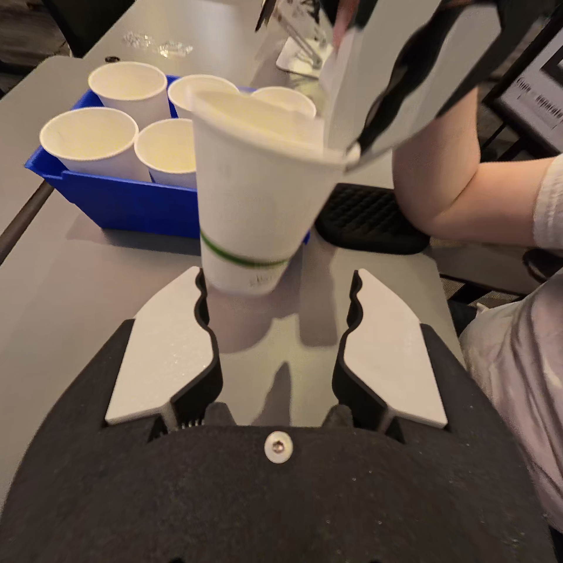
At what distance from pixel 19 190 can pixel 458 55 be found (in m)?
0.511

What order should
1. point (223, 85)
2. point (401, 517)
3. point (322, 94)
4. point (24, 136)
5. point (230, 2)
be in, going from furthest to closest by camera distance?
point (230, 2) > point (322, 94) > point (24, 136) > point (223, 85) > point (401, 517)

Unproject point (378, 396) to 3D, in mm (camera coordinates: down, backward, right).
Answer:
(31, -64, 26)

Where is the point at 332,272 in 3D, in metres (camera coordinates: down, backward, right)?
(-0.012, -0.336, 0.072)

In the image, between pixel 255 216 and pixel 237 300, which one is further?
pixel 237 300

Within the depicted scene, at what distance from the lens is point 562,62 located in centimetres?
45.4

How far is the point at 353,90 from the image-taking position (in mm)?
113

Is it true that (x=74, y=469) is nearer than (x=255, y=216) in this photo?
Yes

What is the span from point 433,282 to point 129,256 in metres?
0.428

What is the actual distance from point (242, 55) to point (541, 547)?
945mm

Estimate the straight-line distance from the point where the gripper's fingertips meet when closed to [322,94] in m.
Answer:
0.671

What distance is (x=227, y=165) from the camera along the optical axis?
101mm

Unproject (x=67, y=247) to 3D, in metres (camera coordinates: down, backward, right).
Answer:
(-0.044, -0.305, -0.277)

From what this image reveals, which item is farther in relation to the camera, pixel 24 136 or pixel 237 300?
pixel 24 136

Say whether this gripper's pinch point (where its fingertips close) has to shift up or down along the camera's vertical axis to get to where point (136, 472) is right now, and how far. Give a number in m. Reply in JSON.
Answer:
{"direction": "down", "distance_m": 0.044}

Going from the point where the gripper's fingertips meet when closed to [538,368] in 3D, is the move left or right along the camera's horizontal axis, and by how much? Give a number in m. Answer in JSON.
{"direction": "right", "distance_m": 0.329}

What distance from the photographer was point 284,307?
11.95 inches

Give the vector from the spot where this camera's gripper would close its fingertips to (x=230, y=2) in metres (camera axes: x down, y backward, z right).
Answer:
(-0.989, -0.699, -0.182)

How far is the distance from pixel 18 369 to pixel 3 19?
11.238 feet

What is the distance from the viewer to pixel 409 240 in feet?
1.166

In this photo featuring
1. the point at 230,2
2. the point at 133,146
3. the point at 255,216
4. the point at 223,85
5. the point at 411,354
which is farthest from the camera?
the point at 230,2

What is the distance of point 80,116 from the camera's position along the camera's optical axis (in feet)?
0.860

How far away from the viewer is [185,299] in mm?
98

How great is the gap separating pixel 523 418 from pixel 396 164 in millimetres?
372

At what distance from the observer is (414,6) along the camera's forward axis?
0.325 ft

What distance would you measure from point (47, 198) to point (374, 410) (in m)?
0.477

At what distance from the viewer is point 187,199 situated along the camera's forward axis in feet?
0.827
